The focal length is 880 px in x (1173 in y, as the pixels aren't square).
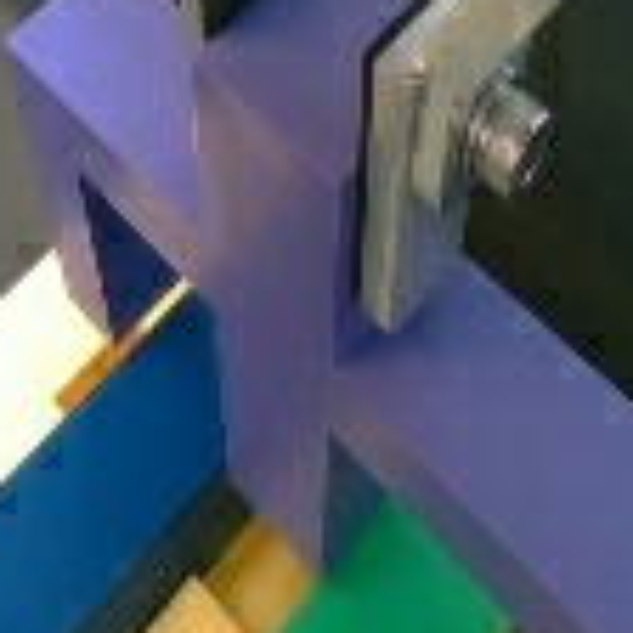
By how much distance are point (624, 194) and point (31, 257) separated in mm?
226

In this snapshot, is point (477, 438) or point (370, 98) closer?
point (370, 98)

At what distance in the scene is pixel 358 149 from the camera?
0.428ft

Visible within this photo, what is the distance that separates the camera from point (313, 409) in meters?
0.17

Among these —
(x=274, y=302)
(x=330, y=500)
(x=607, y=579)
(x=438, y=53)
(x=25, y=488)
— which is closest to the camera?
(x=438, y=53)

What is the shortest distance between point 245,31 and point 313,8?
1.1 centimetres

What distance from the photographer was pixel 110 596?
208 millimetres

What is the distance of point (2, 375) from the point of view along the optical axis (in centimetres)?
26.5

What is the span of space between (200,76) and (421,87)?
0.136ft

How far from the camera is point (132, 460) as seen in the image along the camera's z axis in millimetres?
222

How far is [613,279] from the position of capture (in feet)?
0.98

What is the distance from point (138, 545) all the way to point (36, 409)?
66 mm

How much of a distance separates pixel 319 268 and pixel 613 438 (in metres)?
0.05

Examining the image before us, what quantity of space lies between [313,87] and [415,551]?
0.340 ft

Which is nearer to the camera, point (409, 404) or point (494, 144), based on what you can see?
point (494, 144)

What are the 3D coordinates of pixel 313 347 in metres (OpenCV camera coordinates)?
(-0.001, 0.004, 0.156)

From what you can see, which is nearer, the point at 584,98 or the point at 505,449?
the point at 505,449

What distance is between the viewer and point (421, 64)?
11.5 cm

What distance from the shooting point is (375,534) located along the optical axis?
0.695 feet

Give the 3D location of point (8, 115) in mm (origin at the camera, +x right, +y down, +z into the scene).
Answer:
(-139, -68, 395)

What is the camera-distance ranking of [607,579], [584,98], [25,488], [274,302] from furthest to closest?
[584,98], [25,488], [274,302], [607,579]

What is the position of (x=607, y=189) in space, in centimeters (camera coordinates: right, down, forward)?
(9.3, -3.0, 29.0)

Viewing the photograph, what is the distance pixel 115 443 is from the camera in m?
0.22
